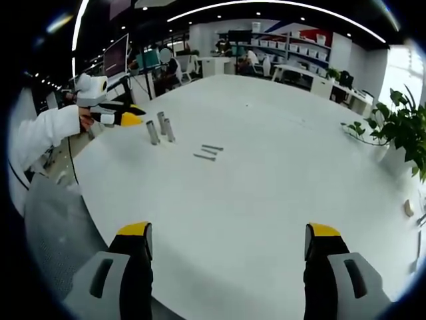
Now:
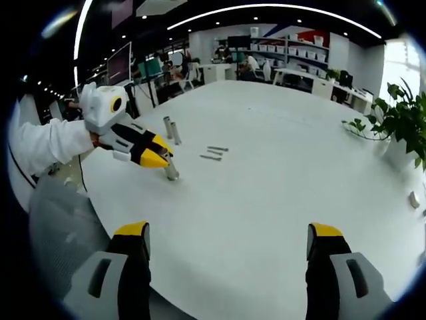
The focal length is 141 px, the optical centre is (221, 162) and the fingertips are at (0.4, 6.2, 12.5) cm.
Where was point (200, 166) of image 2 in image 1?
[194, 165]
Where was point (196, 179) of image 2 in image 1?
[189, 179]
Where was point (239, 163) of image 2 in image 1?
[234, 161]
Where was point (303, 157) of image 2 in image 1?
[300, 160]
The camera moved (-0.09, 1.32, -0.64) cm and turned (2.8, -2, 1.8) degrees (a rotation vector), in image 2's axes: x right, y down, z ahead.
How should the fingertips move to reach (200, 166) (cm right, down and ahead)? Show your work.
In image 1: (194, 165)
Lens distortion: small
Corrected for the turn = (194, 165) rotated by (-2.8, 2, -1.8) degrees = (199, 173)
Shift in y = 173 - 166 = 7 px, too small to triangulate
Depth by eye ~ 29.8 cm
Right of the camera = (x - centre x) * depth / focal length = (200 - 221) * 29.8 / 141 = -4.4 cm
Down from the camera = (y - centre y) * depth / focal length = (166 - 162) * 29.8 / 141 = 0.8 cm
Offset = (right, down, depth) - fingertips = (-4.4, 0.8, 29.8) - (0.4, 6.2, 12.5) = (-4.8, -5.4, 17.3) cm
Would closing now pinch that exact spot? no
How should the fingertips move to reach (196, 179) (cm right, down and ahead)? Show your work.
In image 1: (189, 179)
Lens distortion: small
Corrected for the turn = (189, 179) rotated by (-2.8, 2, -1.8) degrees = (195, 187)
Shift in y = 187 - 179 = 8 px, too small to triangulate
Depth by eye ~ 27.1 cm
Right of the camera ~ -5.0 cm
Down from the camera ~ 3.3 cm
Offset = (right, down, depth) - fingertips = (-5.0, 3.3, 27.1) - (0.4, 6.2, 12.5) = (-5.4, -2.9, 14.6) cm
Would closing now pinch that exact spot? no
